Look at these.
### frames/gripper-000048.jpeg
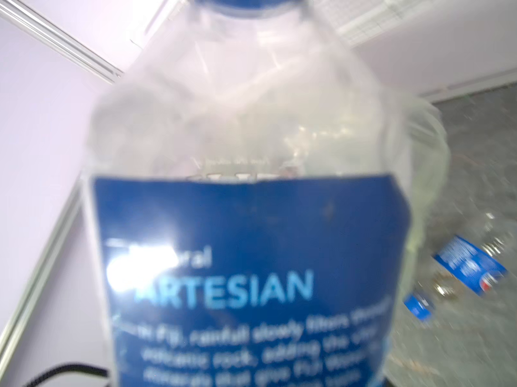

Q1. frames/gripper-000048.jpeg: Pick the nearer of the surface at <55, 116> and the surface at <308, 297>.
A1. the surface at <308, 297>

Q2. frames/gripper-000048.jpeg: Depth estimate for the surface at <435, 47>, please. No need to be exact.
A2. roughly 36 cm

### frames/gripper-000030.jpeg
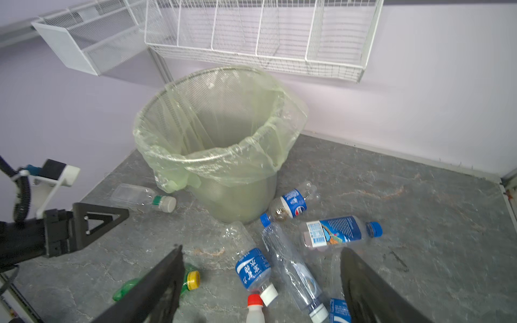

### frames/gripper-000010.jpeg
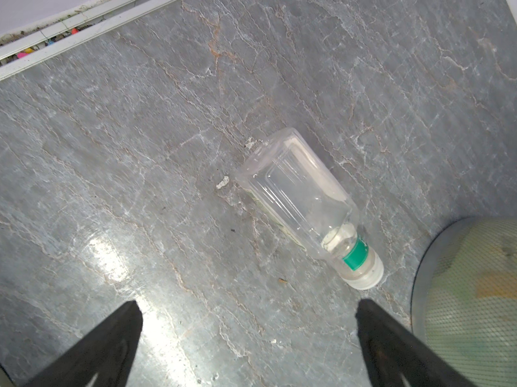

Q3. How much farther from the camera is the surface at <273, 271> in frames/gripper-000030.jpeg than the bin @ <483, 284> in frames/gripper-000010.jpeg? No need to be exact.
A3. 18 cm

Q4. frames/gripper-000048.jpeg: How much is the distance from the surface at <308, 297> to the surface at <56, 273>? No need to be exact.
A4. roughly 68 cm

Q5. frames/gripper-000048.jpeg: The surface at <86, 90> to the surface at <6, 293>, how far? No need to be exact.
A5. roughly 48 cm

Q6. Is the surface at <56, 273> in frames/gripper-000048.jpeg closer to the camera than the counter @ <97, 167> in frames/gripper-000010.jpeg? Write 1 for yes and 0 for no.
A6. 0

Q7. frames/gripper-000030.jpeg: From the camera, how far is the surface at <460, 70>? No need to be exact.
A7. roughly 40 cm

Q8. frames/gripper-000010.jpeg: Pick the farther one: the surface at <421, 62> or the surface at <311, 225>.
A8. the surface at <421, 62>

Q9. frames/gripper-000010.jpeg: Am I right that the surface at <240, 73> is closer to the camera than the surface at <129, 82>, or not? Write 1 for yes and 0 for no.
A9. 0

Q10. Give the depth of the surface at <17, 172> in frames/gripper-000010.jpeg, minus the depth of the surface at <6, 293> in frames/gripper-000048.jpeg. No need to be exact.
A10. -28 cm

